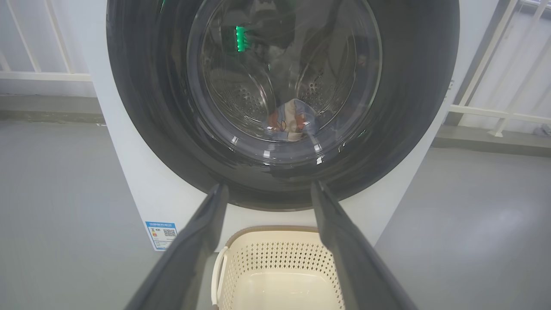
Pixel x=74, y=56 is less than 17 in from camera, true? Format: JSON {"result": false}
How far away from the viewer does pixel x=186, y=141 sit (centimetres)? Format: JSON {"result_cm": 34.7}
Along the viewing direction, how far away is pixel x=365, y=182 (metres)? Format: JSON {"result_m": 0.392}
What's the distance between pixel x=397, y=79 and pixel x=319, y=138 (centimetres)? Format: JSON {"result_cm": 16.1}
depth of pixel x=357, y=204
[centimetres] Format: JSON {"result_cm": 48.2}
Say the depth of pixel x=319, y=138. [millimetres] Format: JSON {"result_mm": 413}
